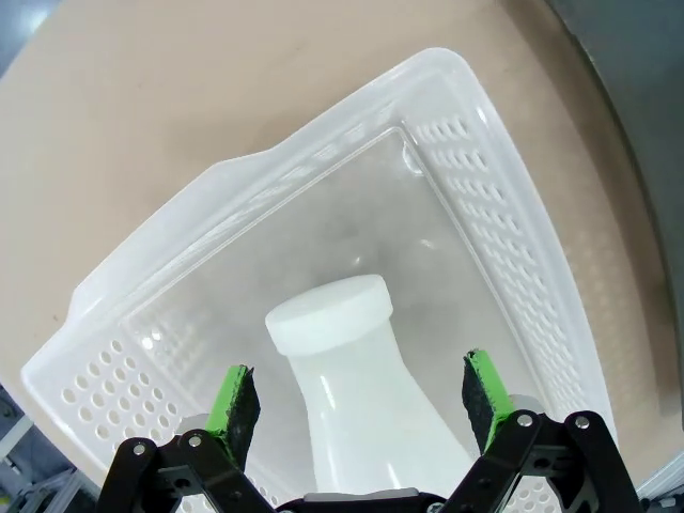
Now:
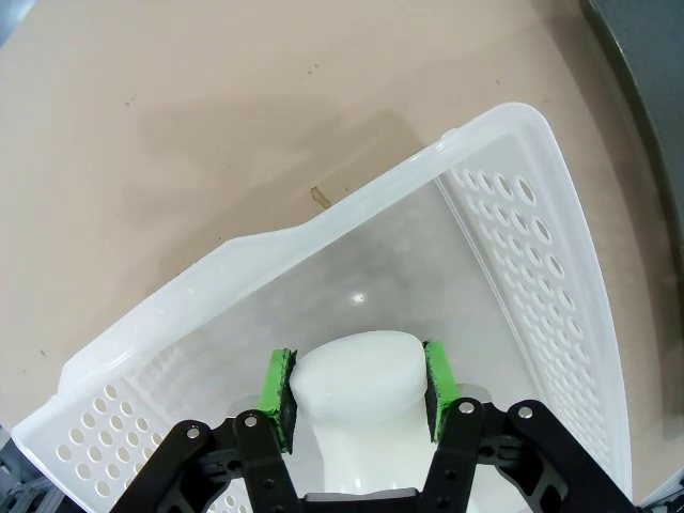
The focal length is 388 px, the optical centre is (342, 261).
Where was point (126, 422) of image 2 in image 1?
[129, 375]
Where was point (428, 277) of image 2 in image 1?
[403, 230]
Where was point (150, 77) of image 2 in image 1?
[157, 62]
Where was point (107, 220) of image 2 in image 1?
[118, 187]
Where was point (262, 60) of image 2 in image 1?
[252, 44]
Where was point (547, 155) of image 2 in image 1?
[472, 89]
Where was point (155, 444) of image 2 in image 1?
[155, 398]
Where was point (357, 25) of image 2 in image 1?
[332, 11]
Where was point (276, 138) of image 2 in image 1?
[264, 109]
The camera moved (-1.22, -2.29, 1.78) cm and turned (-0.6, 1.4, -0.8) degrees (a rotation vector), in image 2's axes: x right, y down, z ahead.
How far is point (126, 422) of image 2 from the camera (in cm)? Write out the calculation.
Match in image 1: (129, 375)
Lens distortion: too large to triangulate
Depth by eye ≈ 16.3 cm
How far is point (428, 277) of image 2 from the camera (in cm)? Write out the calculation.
Match in image 1: (403, 230)
Lens distortion: small
With the camera's turn undone = (403, 230) rotated by (0.6, -1.4, 0.8) degrees = (394, 227)
Parallax in y = 227 - 277 = -50 px
Pixels from centre = 227 - 261 = -34 px
Depth = (focal length × move down - pixels from centre × move ahead) / parallax = (388 × (-2.29) - (-34) × 1.78) / (-50) = (-888.52 - (-60.52)) / (-50) = -828 / (-50) = 16.6 cm
